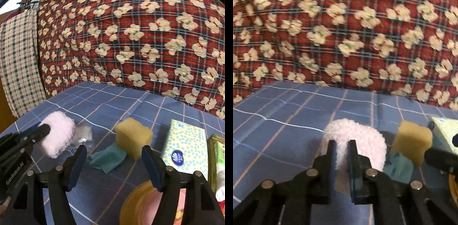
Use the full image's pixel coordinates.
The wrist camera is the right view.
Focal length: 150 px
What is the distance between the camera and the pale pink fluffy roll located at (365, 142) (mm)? 135 mm
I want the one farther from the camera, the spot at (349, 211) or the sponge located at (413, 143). the sponge located at (413, 143)
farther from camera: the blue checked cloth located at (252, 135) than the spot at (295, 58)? no
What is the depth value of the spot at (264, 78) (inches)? 21.2 in
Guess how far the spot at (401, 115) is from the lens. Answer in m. 0.379 m
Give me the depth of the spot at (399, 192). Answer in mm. 67 mm
